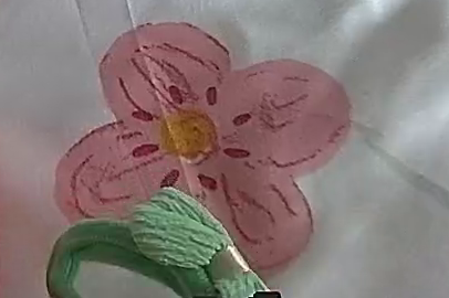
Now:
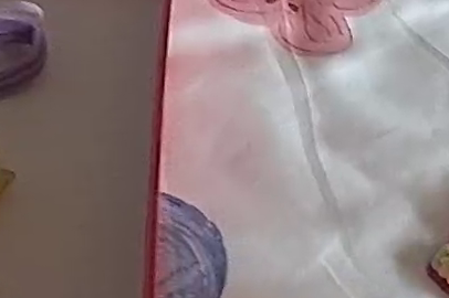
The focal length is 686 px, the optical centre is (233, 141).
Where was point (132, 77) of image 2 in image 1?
out of view
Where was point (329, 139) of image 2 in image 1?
out of view
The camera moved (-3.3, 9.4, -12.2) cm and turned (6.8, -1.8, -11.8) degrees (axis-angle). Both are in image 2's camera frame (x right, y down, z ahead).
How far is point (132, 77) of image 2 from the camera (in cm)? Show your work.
In image 1: out of view, so can't triangulate
Estimated depth ≈ 25.6 cm
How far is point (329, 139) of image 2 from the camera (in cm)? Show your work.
In image 1: out of view, so can't triangulate
Estimated depth ≈ 26.3 cm
